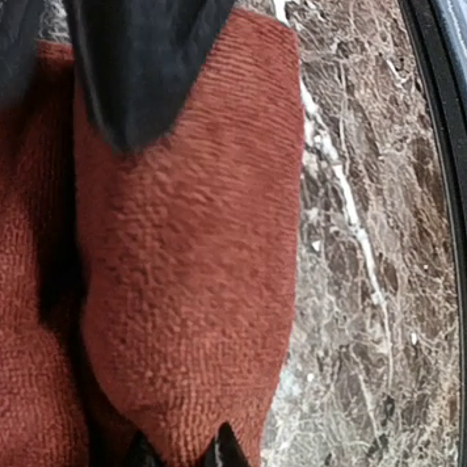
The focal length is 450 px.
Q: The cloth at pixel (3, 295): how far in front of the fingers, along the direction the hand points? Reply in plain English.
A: Close to 1.3 centimeters.
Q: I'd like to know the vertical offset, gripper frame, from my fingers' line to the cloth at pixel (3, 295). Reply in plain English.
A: 3.1 centimeters up in the wrist view.
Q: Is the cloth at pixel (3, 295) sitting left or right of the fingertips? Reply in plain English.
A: Left.
